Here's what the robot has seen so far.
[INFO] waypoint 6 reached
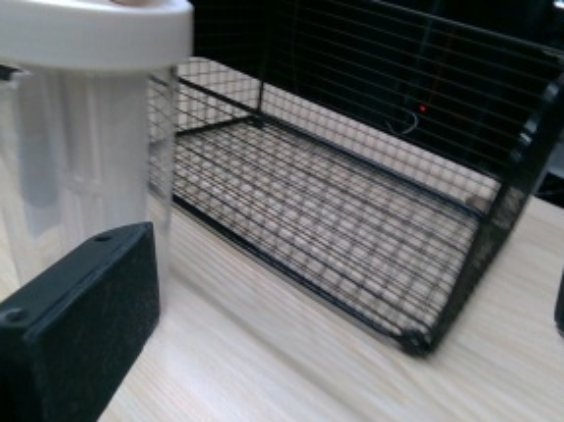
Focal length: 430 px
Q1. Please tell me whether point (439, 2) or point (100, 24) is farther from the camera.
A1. point (439, 2)

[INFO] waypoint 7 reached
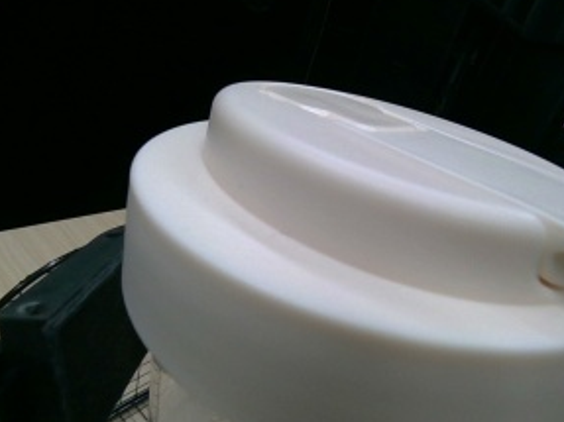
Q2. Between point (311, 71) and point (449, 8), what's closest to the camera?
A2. point (449, 8)

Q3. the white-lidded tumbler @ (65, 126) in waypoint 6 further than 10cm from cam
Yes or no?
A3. yes

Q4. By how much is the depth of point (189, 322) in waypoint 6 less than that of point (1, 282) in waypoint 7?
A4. 17.1cm

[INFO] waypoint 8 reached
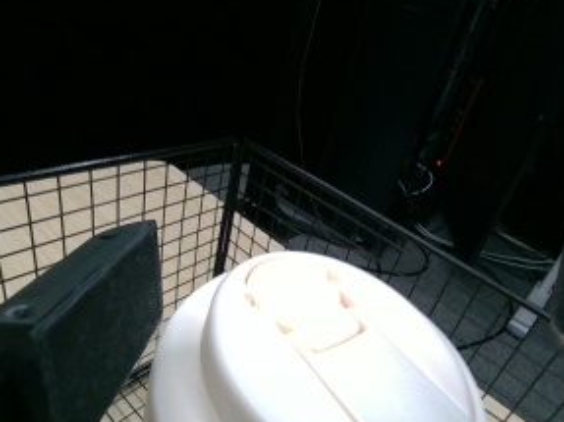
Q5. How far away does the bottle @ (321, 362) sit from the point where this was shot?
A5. 9.4cm

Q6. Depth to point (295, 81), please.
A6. 144.6cm

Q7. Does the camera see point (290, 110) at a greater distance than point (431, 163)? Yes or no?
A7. no

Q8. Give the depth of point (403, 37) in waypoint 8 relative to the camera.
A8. 134.0cm

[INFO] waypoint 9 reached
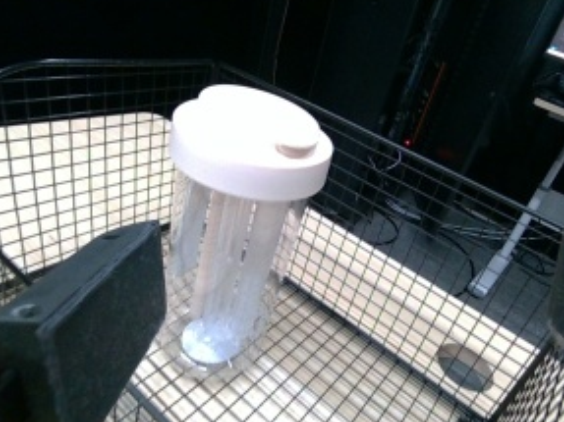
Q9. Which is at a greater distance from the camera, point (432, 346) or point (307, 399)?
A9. point (432, 346)

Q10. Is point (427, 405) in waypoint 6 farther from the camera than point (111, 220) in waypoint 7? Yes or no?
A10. no

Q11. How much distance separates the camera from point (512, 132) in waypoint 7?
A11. 142.3cm

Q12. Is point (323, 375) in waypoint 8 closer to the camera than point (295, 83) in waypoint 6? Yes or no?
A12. yes

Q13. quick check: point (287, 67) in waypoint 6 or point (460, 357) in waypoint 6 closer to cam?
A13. point (460, 357) in waypoint 6

